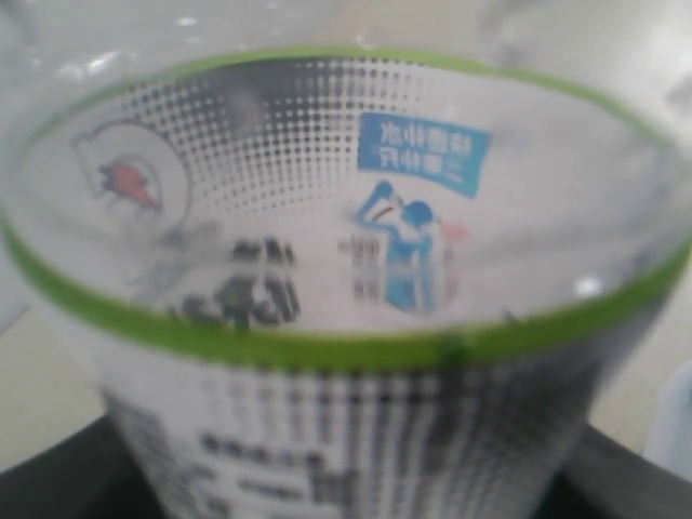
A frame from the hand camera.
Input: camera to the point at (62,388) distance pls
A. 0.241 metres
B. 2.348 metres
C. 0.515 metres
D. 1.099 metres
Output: A. 0.241 metres
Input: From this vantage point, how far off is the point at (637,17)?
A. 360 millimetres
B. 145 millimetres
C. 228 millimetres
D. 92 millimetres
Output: A. 360 millimetres
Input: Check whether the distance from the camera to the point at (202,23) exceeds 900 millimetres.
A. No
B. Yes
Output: A. No
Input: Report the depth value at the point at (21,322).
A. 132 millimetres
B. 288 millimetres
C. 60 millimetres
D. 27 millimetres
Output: B. 288 millimetres
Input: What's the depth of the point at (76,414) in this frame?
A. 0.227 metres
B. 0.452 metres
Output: A. 0.227 metres
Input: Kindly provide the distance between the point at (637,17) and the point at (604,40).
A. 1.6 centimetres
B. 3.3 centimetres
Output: B. 3.3 centimetres
